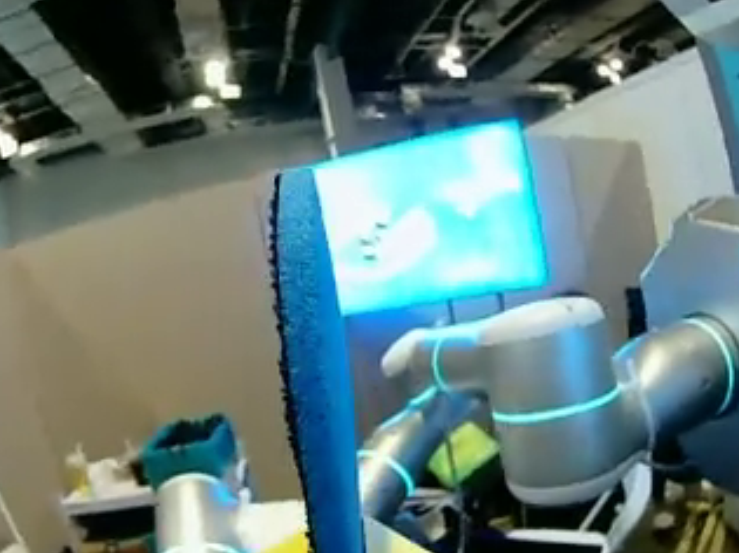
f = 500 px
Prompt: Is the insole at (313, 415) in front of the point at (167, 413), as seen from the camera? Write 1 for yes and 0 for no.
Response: 1

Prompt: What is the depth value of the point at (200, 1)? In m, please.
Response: Roughly 4.370m.

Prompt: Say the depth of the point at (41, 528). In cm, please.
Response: That's 207.6cm.

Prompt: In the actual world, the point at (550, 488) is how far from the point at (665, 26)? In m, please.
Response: Looks like 7.771m.

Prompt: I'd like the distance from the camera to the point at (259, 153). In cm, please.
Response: It's about 705.2cm away.

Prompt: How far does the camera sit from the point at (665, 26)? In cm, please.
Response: It's 564.8cm away.

